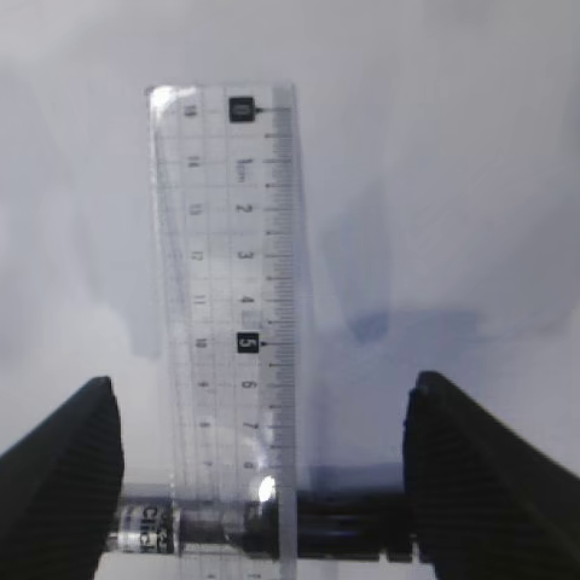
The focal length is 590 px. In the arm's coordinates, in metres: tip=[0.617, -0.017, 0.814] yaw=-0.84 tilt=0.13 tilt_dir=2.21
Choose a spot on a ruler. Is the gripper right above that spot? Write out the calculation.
Ruler: pixel (230, 302)
Where the gripper would land: (265, 353)
Error right in the image ≈ -0.008 m
Error up in the image ≈ 0.011 m
Image right, in the arm's axes = (cos(yaw), sin(yaw)) = (cos(-0.84), sin(-0.84)) = (0.667, -0.745)
Image up, in the arm's axes = (-sin(yaw), cos(yaw)) = (0.745, 0.667)
Move = error right × image right + error up × image up = -0.008 × (0.667, -0.745) + 0.011 × (0.745, 0.667) = (0.003, 0.013) m
Target = tip + move = (0.617, -0.017) + (0.003, 0.013) = (0.620, -0.004) m
Length of the move = √(0.003² + 0.013²) = 0.013 m
Lined up (within 0.02 m)? 0.013 < 0.02, so yes
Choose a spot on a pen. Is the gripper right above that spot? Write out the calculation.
Pen: pixel (264, 532)
Where the gripper would land: (265, 353)
Error right in the image ≈ 0.001 m
Error up in the image ≈ -0.047 m
Image right, in the arm's axes = (cos(yaw), sin(yaw)) = (cos(-0.84), sin(-0.84)) = (0.667, -0.745)
Image up, in the arm's axes = (-sin(yaw), cos(yaw)) = (0.745, 0.667)
Move = error right × image right + error up × image up = 0.001 × (0.667, -0.745) + (-0.047) × (0.745, 0.667) = (-0.034, -0.032) m
Target = tip + move = (0.617, -0.017) + (-0.034, -0.032) = (0.583, -0.049) m
Length of the move = √((-0.034)² + (-0.032)²) = 0.047 m
Lined up (within 0.02 m)? 0.047 ≥ 0.02, so no
